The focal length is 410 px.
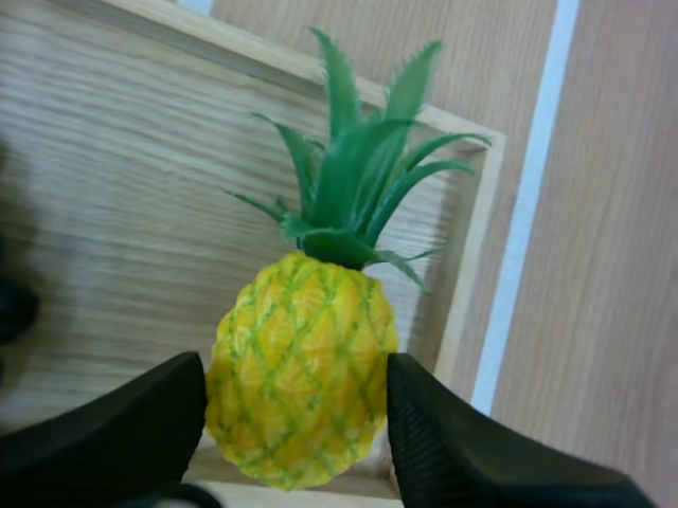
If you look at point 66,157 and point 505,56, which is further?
point 505,56

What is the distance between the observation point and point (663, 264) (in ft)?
0.739

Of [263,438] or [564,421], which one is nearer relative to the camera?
[263,438]

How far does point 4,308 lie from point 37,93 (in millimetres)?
71

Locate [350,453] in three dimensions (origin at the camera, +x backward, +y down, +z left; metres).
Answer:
(-0.114, 0.055, -0.002)

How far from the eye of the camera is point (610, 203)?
0.214m

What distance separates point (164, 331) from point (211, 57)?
100 mm

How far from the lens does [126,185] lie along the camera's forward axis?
14.4 centimetres

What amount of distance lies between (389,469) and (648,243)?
0.184 m

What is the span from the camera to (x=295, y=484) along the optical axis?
0.115m

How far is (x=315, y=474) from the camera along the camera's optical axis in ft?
0.373

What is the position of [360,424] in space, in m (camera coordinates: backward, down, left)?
(-0.113, 0.046, -0.005)

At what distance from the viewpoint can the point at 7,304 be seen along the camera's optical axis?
119 millimetres

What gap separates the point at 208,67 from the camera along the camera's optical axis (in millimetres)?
148

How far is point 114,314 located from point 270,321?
0.070 m

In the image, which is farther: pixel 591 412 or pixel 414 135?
pixel 591 412

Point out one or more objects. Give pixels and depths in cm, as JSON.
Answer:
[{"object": "yellow pineapple", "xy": [303, 386], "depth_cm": 10.6}]

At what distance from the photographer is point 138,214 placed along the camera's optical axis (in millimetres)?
145
